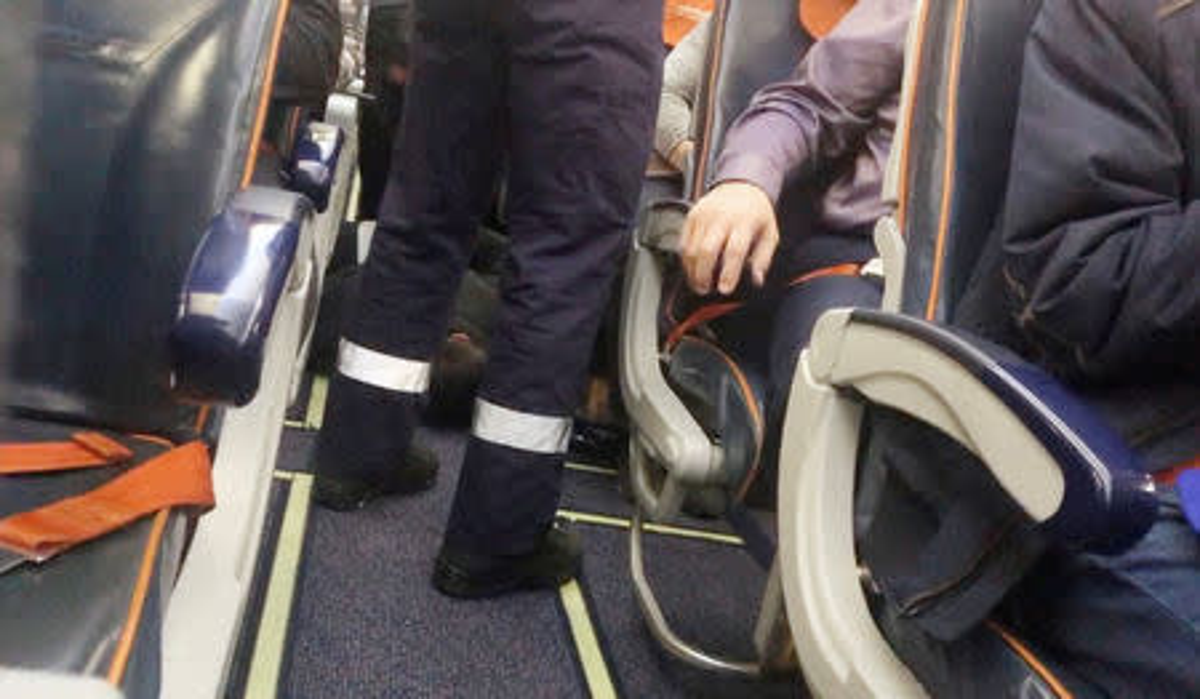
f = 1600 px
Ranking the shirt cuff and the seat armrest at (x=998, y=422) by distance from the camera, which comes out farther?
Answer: the shirt cuff
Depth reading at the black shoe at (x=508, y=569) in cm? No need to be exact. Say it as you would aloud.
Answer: two hundred forty-three centimetres
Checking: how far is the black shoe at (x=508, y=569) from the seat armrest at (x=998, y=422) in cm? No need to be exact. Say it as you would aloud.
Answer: one hundred twelve centimetres
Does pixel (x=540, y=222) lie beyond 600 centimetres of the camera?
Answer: no
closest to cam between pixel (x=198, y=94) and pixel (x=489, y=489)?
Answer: pixel (x=198, y=94)
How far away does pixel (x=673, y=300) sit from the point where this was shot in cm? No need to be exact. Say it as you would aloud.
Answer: two hundred thirty-five centimetres
